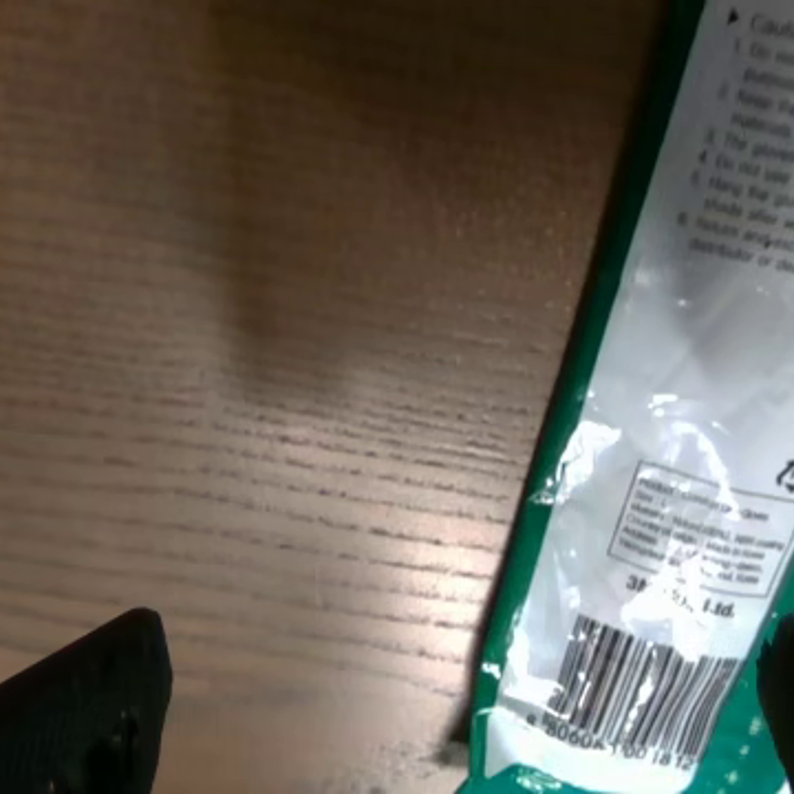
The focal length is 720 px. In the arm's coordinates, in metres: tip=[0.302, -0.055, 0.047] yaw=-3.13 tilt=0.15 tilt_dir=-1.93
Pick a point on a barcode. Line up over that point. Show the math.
Barcode: at (640, 695)
Where the gripper would land: (442, 481)
Offset right in the image ~ 0.041 m
Offset up in the image ~ -0.045 m
Image right, in the arm's axes = (cos(yaw), sin(yaw)) = (cos(-3.13), sin(-3.13)) = (-1.000, -0.012)
Image up, in the arm's axes = (-sin(yaw), cos(yaw)) = (0.012, -1.000)
Move = offset right * image right + offset up * image up = 0.041 * (-1.000, -0.012) + (-0.045) * (0.012, -1.000) = (-0.042, 0.045) m
New position = tip + move = (0.302, -0.055) + (-0.042, 0.045) = (0.260, -0.010) m
Distance to move = sqrt((-0.042)**2 + 0.045**2) = 0.062 m
Lined up before moving (within 0.02 m)? 0.062 >= 0.02, so no
